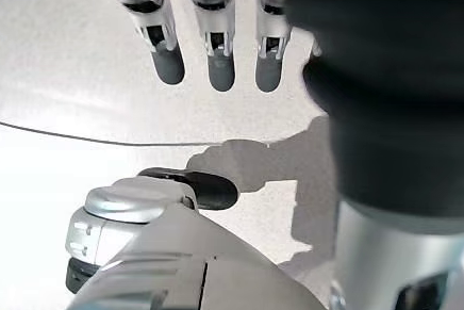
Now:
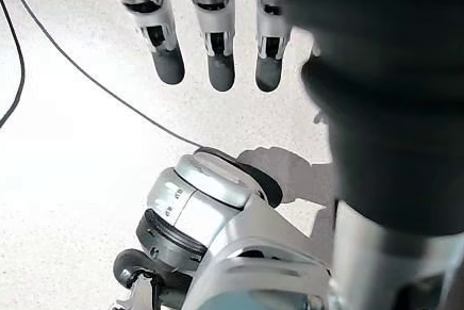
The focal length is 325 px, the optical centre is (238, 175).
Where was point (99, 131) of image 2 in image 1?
[36, 195]
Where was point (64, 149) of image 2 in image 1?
[8, 226]
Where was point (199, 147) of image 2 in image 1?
[141, 173]
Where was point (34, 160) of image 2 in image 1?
out of view
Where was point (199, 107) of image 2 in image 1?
[125, 134]
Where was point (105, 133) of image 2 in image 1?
[43, 195]
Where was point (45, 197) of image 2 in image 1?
[9, 279]
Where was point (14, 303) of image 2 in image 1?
out of view
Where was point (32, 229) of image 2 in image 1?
out of view
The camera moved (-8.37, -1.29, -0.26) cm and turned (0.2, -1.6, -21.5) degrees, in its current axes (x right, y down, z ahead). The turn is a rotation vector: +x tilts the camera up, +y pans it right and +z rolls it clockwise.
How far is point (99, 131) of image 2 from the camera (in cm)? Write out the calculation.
In image 1: (36, 195)
Lens distortion: small
With the camera's turn undone = (36, 195) rotated by (-0.2, 1.6, 21.5) degrees = (55, 123)
Parallax in x = 55 - 99 = -44 px
Pixels from centre = 55 - 238 = -183 px
Depth = (focal length * move right - pixels from centre * move ahead) / parallax = (325 * (-8.37) - (-183) * (-0.26)) / (-44) = (-2720.25 - 47.58) / (-44) = -2767.83 / (-44) = 62.9 cm
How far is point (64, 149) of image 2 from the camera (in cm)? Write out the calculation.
In image 1: (8, 226)
Lens distortion: too large to triangulate
Depth by eye: about 63.1 cm
